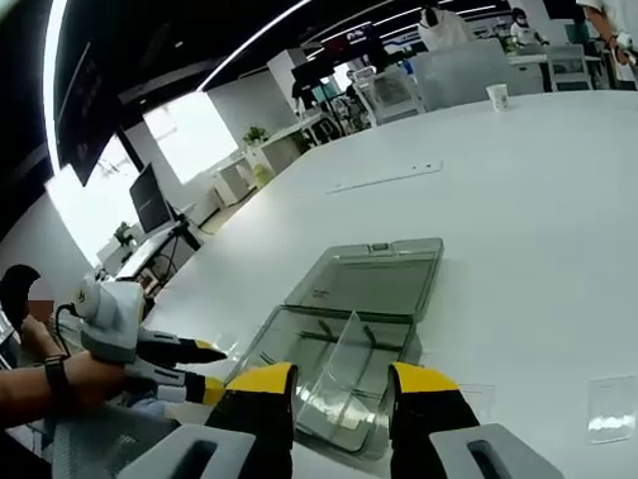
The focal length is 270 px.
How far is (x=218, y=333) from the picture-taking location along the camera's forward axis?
39.7cm

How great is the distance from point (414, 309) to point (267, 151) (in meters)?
4.180

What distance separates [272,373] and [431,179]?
47.2cm

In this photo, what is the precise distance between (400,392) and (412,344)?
0.112 metres

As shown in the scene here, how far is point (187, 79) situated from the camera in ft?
13.609

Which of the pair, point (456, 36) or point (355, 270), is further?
point (456, 36)

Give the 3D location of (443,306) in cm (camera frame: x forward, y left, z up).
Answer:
(24.4, -12.6, -6.7)

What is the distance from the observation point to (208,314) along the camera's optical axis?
46.3 centimetres

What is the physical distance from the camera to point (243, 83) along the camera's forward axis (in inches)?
208.67

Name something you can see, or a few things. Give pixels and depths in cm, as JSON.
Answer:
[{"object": "divider", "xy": [350, 363], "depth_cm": 21.9}]

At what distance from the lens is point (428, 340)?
222 mm

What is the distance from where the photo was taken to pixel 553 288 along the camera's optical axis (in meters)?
0.179

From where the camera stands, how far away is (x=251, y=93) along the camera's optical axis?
542.1cm

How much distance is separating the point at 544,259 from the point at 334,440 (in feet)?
0.902

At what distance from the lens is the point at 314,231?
52.4 cm

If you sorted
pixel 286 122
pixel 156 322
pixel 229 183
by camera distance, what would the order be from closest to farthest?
pixel 156 322
pixel 229 183
pixel 286 122

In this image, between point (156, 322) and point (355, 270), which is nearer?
point (355, 270)

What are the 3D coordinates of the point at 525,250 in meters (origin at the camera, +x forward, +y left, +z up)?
(0.233, -0.230, -0.010)
